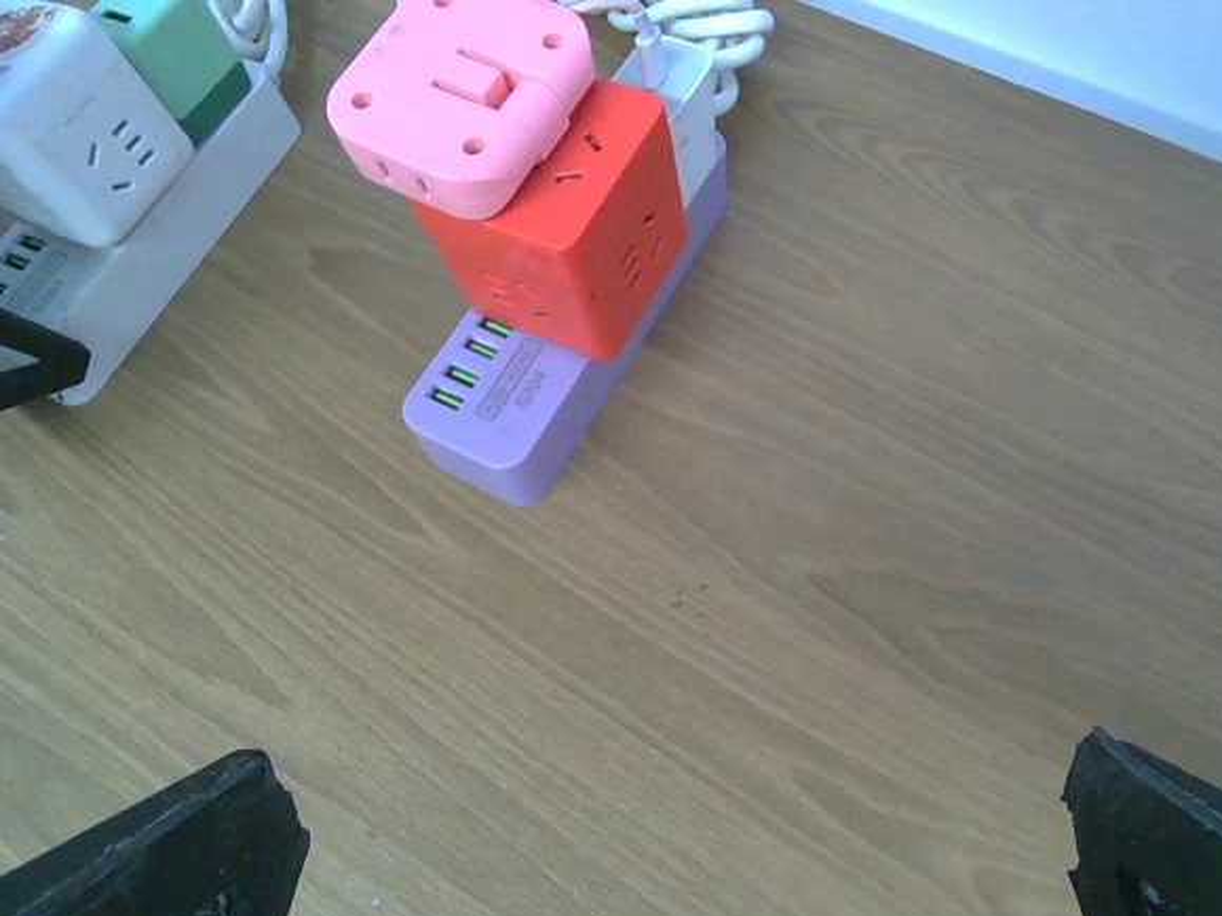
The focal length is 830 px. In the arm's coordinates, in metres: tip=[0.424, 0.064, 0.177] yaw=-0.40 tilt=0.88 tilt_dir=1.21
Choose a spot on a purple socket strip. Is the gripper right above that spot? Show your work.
Purple socket strip: at (518, 412)
Where the gripper would land: (710, 844)
Error right in the picture ≈ -0.060 m
Error up in the picture ≈ 0.131 m
Picture right, in the arm's axes = (cos(yaw), sin(yaw)) = (cos(-0.40), sin(-0.40)) = (0.921, -0.389)
Picture up, in the arm's axes = (-sin(yaw), cos(yaw)) = (0.389, 0.921)
Move = error right × picture right + error up × picture up = -0.060 × (0.921, -0.389) + 0.131 × (0.389, 0.921) = (-0.004, 0.144) m
Goal = tip + move = (0.424, 0.064) + (-0.004, 0.144) = (0.420, 0.208) m
Length of the move = √((-0.004)² + 0.144²) = 0.144 m
Lined up (within 0.02 m)? 0.144 ≥ 0.02, so no
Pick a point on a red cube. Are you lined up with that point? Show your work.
Red cube: at (560, 233)
Where the gripper would land: (710, 844)
Error right in the picture ≈ -0.036 m
Error up in the picture ≈ 0.149 m
Picture right, in the arm's axes = (cos(yaw), sin(yaw)) = (cos(-0.40), sin(-0.40)) = (0.921, -0.389)
Picture up, in the arm's axes = (-sin(yaw), cos(yaw)) = (0.389, 0.921)
Move = error right × picture right + error up × picture up = -0.036 × (0.921, -0.389) + 0.149 × (0.389, 0.921) = (0.025, 0.151) m
Goal = tip + move = (0.424, 0.064) + (0.025, 0.151) = (0.449, 0.215) m
Length of the move = √(0.025² + 0.151²) = 0.153 m
Lined up (within 0.02 m)? 0.153 ≥ 0.02, so no
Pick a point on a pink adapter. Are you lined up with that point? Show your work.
Pink adapter: at (454, 96)
Where the gripper would land: (710, 844)
Error right in the picture ≈ -0.062 m
Error up in the picture ≈ 0.180 m
Picture right, in the arm's axes = (cos(yaw), sin(yaw)) = (cos(-0.40), sin(-0.40)) = (0.921, -0.389)
Picture up, in the arm's axes = (-sin(yaw), cos(yaw)) = (0.389, 0.921)
Move = error right × picture right + error up × picture up = -0.062 × (0.921, -0.389) + 0.180 × (0.389, 0.921) = (0.013, 0.190) m
Goal = tip + move = (0.424, 0.064) + (0.013, 0.190) = (0.437, 0.254) m
Length of the move = √(0.013² + 0.190²) = 0.190 m
Lined up (within 0.02 m)? 0.190 ≥ 0.02, so no
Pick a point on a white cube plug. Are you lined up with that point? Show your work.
White cube plug: at (74, 117)
Where the gripper would land: (710, 844)
Error right in the picture ≈ -0.200 m
Error up in the picture ≈ 0.217 m
Picture right, in the arm's axes = (cos(yaw), sin(yaw)) = (cos(-0.40), sin(-0.40)) = (0.921, -0.389)
Picture up, in the arm's axes = (-sin(yaw), cos(yaw)) = (0.389, 0.921)
Move = error right × picture right + error up × picture up = -0.200 × (0.921, -0.389) + 0.217 × (0.389, 0.921) = (-0.100, 0.278) m
Goal = tip + move = (0.424, 0.064) + (-0.100, 0.278) = (0.324, 0.342) m
Length of the move = √((-0.100)² + 0.278²) = 0.295 m
Lined up (within 0.02 m)? 0.295 ≥ 0.02, so no
